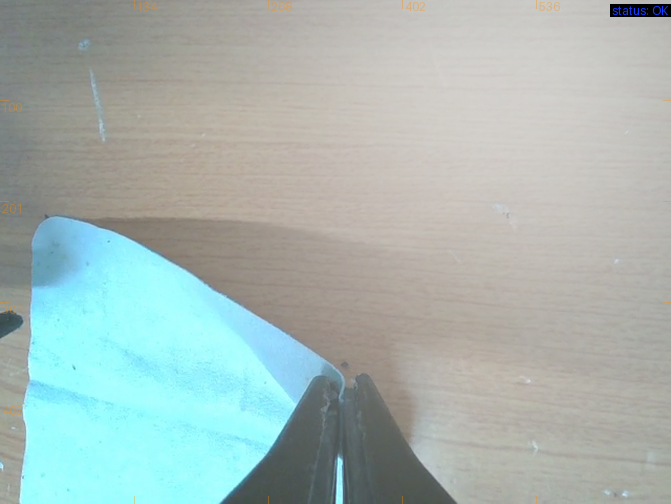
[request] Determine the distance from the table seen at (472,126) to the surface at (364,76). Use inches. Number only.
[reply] 1.3
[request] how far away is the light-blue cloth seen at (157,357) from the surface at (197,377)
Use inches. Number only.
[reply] 0.6
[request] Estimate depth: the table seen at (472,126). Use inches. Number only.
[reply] 4.3
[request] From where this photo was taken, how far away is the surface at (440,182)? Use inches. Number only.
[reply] 4.4
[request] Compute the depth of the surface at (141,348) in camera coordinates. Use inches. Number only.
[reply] 5.4
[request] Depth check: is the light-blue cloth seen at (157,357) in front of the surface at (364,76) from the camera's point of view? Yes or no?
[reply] No
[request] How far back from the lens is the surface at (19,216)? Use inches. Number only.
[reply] 5.8
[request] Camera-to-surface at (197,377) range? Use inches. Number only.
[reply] 5.2
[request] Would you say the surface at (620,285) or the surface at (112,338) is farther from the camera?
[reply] surface at (112,338)
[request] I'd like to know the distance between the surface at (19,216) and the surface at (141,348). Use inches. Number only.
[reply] 2.6
